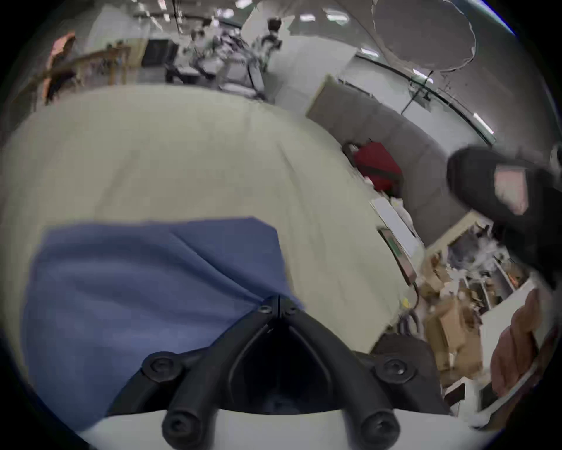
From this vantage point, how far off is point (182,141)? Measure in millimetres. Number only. 244
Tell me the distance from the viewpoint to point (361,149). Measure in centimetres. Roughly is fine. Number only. 62
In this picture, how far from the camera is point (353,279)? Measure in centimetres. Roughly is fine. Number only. 23
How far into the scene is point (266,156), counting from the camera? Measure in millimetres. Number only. 342
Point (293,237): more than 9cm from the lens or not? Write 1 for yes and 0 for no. 1
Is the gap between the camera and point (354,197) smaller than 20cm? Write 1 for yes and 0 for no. 0
